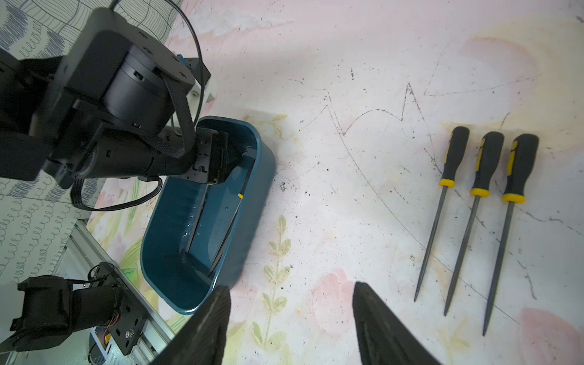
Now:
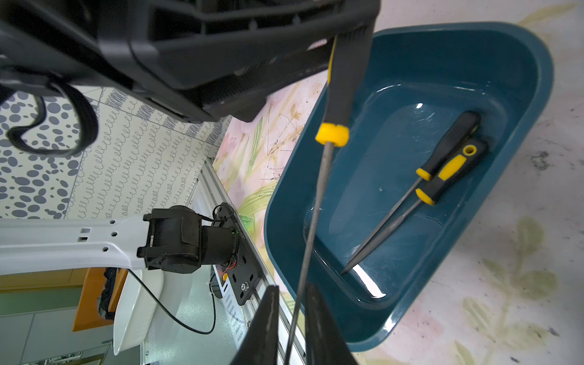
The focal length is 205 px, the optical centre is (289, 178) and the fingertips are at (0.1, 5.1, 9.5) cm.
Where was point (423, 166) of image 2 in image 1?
[240, 191]
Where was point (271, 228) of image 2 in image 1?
[147, 258]
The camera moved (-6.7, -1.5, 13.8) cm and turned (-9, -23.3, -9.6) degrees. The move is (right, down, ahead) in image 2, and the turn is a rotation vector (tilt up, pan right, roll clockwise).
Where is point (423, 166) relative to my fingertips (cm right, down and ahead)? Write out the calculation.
Same point in image 1: (240, 191)
Lens distortion: small
With the camera's turn undone = (240, 191) rotated by (9, 23.3, 9.6) degrees = (326, 157)
Disparity in x = 326 - 423 = -97 px
Pixels from centre = 326 - 289 = 37 px
Depth = (focal length * move right - pixels from centre * move ahead) / disparity = (205 * (-6.7) - 37 * 13.8) / (-97) = (-1373.5 - 510.6) / (-97) = -1884.1 / (-97) = 19.4 cm
Right of the camera = (x - centre x) * depth / focal length = (423 - 289) * 19.4 / 205 = 12.7 cm
Down from the camera = (y - centre y) * depth / focal length = (166 - 178) * 19.4 / 205 = -1.1 cm
From the fingertips = (right, down, depth) - fingertips = (12.7, -1.1, 19.4) - (0.1, 5.1, 9.5) = (12.6, -6.2, 9.9) cm
Would closing now pinch that exact spot? no
